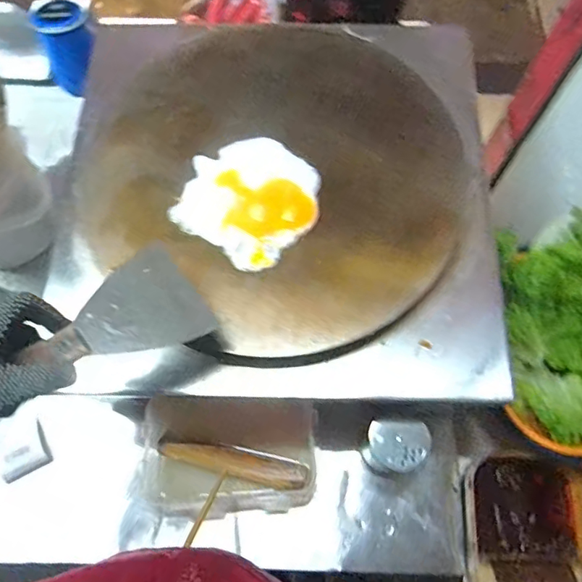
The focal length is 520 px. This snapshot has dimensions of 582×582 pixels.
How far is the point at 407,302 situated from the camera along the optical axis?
1.580ft

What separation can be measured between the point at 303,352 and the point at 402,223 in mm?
161

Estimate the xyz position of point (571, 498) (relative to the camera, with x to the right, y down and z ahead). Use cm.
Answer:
(33.2, 24.5, 61.6)

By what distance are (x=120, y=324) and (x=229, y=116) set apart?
10.43 inches

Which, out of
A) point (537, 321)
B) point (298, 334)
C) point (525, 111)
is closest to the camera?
point (298, 334)

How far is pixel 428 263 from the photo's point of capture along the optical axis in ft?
1.608

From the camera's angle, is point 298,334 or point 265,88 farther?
point 265,88

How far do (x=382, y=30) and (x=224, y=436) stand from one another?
0.513 meters

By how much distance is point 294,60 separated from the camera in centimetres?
57.5

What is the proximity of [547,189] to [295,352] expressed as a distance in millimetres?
488

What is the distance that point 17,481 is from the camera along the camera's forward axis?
0.659 meters

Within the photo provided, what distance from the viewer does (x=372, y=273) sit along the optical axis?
49.0cm

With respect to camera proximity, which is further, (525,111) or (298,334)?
(525,111)

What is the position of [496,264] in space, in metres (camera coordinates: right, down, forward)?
(0.206, -0.027, 0.524)

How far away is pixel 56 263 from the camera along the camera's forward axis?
0.535 m

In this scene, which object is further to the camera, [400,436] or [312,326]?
[400,436]

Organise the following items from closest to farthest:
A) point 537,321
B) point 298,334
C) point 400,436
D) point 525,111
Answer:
point 298,334, point 400,436, point 537,321, point 525,111

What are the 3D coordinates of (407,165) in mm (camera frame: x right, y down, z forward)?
(122, -131, 542)

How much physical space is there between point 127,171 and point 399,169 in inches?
11.06

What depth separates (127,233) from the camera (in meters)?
0.520

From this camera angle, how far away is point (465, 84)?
591mm

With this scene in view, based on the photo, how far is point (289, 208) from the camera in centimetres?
51.4

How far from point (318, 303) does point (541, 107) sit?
54.8 cm
